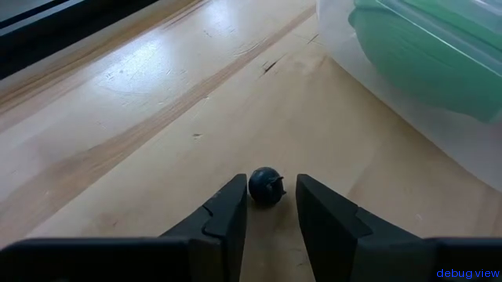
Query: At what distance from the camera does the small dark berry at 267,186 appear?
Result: About 105 millimeters.
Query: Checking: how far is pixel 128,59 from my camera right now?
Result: About 157 millimeters.
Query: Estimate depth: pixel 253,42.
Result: About 167 millimeters.
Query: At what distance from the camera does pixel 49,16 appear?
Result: About 147 millimeters.
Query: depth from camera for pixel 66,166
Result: About 119 millimeters.
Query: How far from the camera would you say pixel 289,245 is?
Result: About 102 millimeters.
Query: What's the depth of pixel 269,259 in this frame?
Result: About 100 millimeters.
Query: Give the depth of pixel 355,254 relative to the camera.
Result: About 59 millimeters.
